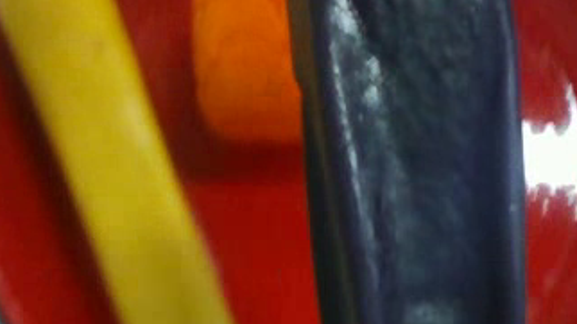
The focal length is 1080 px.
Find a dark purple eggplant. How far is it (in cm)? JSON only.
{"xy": [405, 63], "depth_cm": 14.8}
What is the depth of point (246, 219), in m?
0.37
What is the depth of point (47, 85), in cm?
33.2
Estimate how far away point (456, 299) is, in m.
0.15
